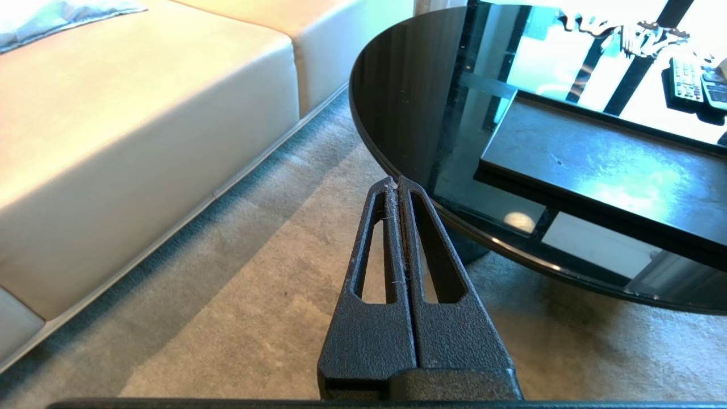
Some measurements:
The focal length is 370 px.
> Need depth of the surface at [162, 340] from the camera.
817 millimeters
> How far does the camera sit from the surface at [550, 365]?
800 millimeters
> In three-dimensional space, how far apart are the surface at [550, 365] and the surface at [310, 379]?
515 millimeters
